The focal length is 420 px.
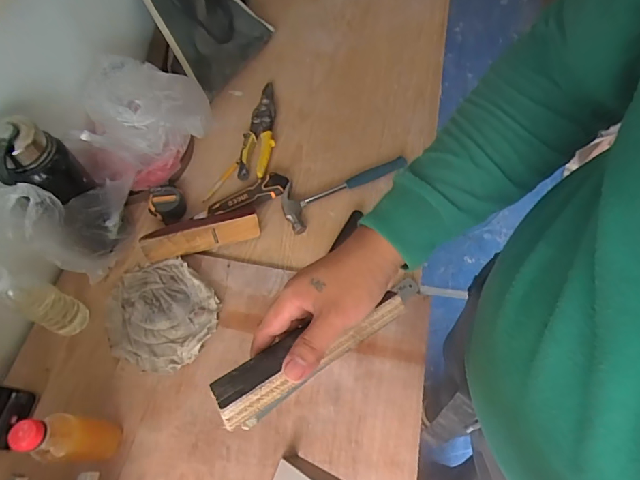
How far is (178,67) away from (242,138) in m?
0.19

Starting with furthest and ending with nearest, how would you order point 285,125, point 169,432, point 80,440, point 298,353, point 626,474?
1. point 285,125
2. point 169,432
3. point 80,440
4. point 298,353
5. point 626,474

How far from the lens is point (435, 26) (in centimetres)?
94.5

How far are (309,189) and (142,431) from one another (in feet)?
1.56

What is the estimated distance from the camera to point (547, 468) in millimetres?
253

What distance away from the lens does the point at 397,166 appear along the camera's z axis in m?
0.78

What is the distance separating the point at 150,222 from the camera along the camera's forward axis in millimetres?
746

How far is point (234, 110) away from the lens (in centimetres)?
85.4

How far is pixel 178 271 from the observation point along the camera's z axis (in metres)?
0.69

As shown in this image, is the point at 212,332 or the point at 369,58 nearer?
the point at 212,332

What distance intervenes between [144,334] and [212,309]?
109 mm

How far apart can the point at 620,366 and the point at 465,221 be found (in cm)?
16.3

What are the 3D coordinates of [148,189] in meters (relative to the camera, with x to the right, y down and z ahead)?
(-0.311, -0.092, 0.754)

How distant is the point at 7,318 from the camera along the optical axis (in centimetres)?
63.9

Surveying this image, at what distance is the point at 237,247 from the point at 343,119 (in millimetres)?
339

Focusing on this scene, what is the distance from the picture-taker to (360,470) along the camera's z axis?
0.56 m

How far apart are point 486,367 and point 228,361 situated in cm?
42.3

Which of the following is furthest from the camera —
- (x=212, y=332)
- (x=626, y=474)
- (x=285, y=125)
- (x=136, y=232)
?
(x=285, y=125)

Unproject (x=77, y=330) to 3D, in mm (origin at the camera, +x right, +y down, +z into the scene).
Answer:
(-386, 144, 661)

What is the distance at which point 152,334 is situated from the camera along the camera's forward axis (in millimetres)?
640

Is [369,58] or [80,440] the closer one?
[80,440]

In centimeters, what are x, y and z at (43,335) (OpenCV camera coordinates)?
(-44.1, 15.3, 66.2)

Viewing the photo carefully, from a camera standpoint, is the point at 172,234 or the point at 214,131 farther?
the point at 214,131
